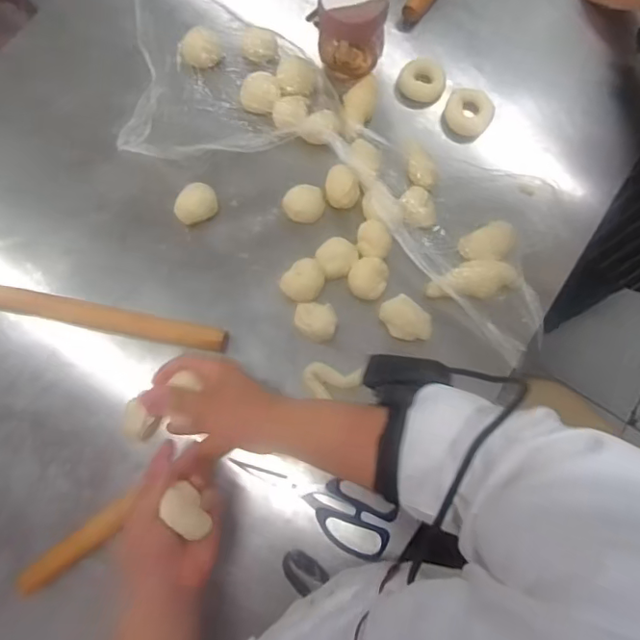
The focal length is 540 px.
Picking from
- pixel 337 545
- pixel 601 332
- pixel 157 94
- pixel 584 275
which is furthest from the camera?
pixel 601 332

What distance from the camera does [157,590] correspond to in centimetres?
43.9

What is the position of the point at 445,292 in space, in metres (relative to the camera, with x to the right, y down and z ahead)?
(0.147, -0.033, 0.639)

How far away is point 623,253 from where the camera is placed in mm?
928

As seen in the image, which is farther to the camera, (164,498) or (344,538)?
(344,538)

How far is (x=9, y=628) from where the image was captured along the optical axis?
0.534m

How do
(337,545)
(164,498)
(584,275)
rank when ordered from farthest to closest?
1. (584,275)
2. (337,545)
3. (164,498)

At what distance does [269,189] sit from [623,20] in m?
0.545

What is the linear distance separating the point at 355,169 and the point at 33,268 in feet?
1.349

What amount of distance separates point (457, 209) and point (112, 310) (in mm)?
435

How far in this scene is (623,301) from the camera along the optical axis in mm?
1360

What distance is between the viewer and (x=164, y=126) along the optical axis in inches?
27.35

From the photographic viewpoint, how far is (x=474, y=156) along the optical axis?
0.692 metres

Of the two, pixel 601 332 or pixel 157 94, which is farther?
pixel 601 332

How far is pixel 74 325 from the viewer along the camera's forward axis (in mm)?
639

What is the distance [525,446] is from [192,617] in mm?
308

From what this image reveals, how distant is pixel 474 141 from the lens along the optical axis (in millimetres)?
697

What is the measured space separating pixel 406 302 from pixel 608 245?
50.0cm

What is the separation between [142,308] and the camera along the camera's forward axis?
655 millimetres

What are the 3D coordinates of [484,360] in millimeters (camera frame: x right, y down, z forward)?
(188, 46, 621)

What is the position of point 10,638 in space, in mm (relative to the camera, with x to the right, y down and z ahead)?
(-304, 313, 531)

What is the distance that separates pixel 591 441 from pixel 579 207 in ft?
1.366

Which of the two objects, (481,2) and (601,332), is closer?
(481,2)
